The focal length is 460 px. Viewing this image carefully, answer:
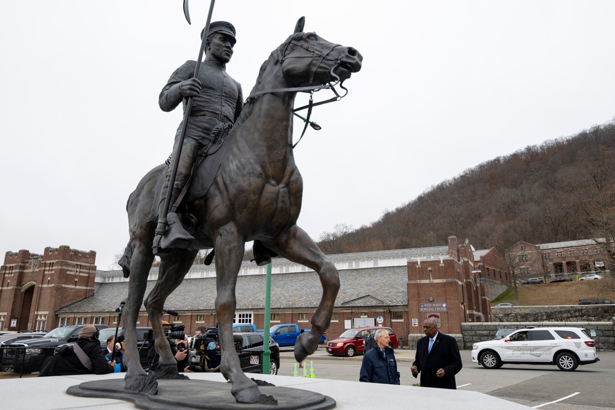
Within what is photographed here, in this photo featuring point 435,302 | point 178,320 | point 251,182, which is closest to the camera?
point 251,182

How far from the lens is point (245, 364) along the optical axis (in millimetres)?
10688

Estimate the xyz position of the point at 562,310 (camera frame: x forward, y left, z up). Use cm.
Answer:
(3962, -2196, -911)

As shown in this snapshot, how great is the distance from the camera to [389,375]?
23.5ft

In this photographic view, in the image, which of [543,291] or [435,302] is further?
[543,291]

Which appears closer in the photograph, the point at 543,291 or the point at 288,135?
the point at 288,135

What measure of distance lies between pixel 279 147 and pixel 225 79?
54.3 inches

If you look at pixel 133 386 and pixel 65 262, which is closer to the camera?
pixel 133 386

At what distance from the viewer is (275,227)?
13.6 ft

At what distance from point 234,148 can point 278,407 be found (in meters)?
2.26

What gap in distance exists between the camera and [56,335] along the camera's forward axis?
65.3 feet

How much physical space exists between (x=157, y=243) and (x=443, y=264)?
3403cm

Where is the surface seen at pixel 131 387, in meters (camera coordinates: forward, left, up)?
(4.25, 1.63, -1.69)

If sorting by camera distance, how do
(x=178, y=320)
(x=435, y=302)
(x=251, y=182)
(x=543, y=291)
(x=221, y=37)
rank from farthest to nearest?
1. (x=543, y=291)
2. (x=178, y=320)
3. (x=435, y=302)
4. (x=221, y=37)
5. (x=251, y=182)

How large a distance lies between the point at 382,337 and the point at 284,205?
4023 mm

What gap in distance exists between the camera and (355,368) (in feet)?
67.7

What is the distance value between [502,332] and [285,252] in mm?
26028

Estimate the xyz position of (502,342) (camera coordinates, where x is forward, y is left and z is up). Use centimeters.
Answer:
(2025, -857, -604)

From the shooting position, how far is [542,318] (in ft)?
134

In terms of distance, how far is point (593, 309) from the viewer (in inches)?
1446

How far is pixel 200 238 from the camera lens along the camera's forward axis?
458cm

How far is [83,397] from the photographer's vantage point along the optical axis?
4.25m

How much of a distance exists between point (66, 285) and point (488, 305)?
1798 inches
